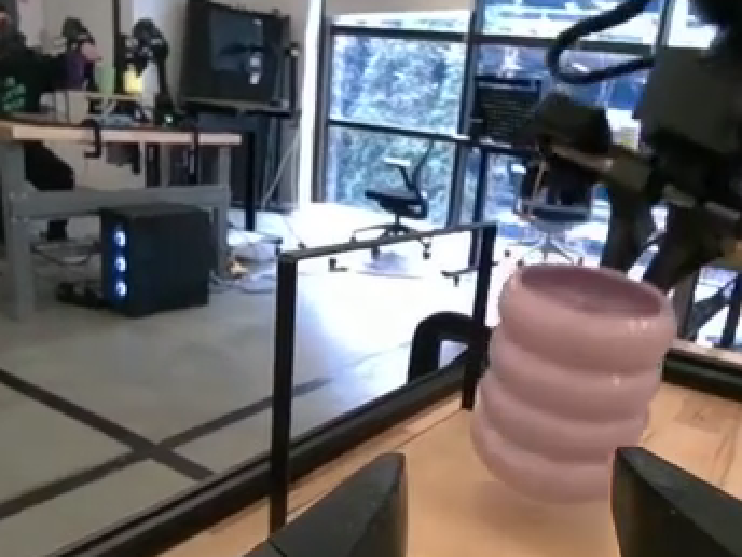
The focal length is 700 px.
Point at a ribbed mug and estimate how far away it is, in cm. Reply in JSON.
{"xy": [587, 329], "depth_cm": 31.8}
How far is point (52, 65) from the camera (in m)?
2.636
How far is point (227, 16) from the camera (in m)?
3.483
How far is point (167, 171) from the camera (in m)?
3.277
